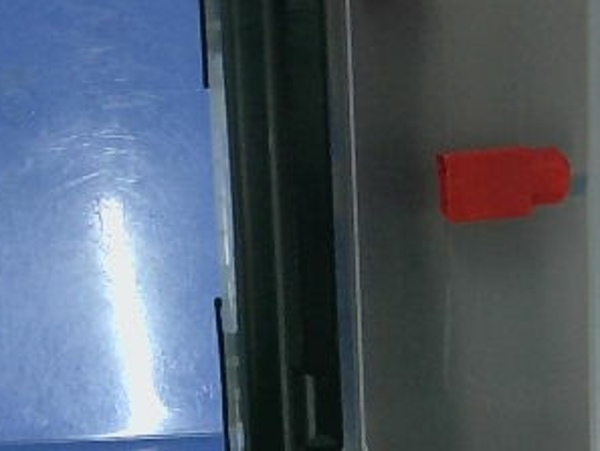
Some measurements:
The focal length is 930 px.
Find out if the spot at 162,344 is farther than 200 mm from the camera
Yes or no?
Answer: yes
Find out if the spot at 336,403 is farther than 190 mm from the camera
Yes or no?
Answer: yes
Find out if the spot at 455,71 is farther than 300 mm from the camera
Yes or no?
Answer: yes
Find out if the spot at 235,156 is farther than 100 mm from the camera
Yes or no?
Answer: yes
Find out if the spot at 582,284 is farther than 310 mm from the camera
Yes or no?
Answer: yes
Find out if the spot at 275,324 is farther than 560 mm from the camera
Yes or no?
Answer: no
